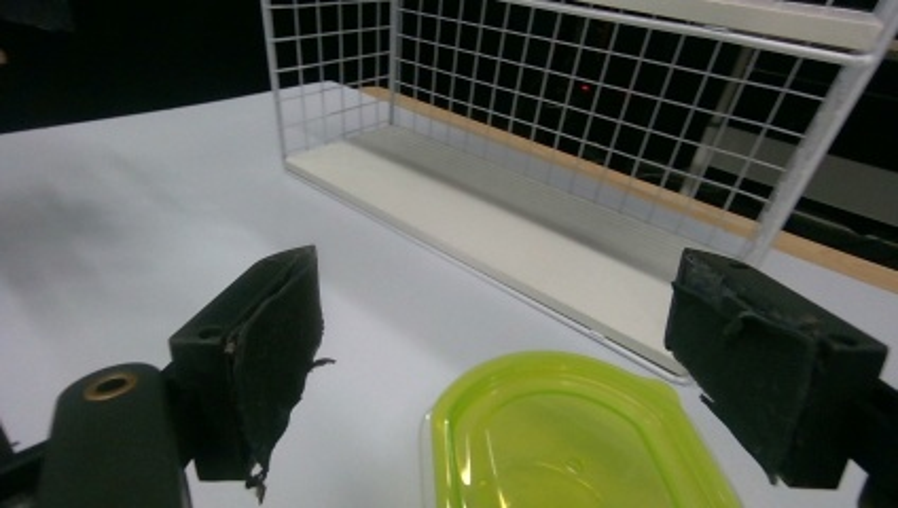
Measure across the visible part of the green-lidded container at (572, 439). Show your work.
Physical span ≈ 10.3 cm
Edges: (430, 429), (693, 429)
Span in pixels = 693 − 430 = 263 px
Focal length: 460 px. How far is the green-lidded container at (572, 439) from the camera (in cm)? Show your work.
Distance from the camera = focal length × physical span / span in pixels = 460 × 10.3 / 263 = 18.0 cm
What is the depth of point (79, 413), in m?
0.06
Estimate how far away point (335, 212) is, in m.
0.41
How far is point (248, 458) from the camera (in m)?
0.07
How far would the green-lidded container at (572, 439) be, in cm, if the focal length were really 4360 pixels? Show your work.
Distance from the camera = focal length × physical span / span in pixels = 4360 × 10.3 / 263 = 170.8 cm
